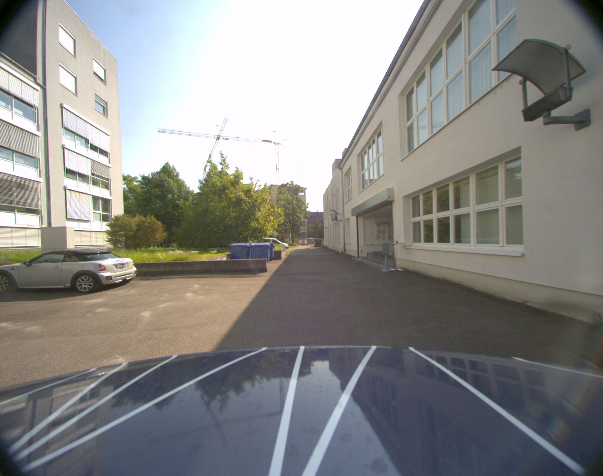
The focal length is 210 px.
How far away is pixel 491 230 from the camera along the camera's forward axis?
17.9ft

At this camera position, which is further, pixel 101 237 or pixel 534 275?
pixel 101 237

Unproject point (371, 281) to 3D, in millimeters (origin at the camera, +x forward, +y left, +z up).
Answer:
(7510, -2453, -1456)

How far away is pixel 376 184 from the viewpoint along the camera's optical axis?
11731 millimetres

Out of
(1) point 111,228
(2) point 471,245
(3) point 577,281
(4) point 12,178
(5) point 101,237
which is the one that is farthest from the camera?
(5) point 101,237

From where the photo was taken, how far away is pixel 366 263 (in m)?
13.5

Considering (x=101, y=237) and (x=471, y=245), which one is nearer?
(x=471, y=245)

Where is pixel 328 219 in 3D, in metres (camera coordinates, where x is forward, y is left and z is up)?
(30.47, -3.73, 3.02)

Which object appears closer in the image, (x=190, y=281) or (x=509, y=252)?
(x=509, y=252)

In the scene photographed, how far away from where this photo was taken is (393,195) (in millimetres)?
9548

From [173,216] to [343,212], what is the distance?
24394 mm

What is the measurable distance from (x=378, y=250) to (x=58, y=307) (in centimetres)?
1615

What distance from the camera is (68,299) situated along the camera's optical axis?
6448 millimetres

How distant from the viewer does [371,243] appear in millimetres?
16057

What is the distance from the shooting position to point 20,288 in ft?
21.3

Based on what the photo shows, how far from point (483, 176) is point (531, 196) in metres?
1.87

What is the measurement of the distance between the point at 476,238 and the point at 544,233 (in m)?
1.89

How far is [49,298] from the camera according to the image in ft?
21.8

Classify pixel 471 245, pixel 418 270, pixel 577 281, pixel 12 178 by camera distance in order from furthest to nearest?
pixel 12 178 > pixel 418 270 > pixel 471 245 > pixel 577 281

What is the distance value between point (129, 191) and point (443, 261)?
50001 mm

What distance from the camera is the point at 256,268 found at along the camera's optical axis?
909cm

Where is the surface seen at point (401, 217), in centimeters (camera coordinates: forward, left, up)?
(893, -417, 96)

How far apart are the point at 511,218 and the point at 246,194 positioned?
16241mm
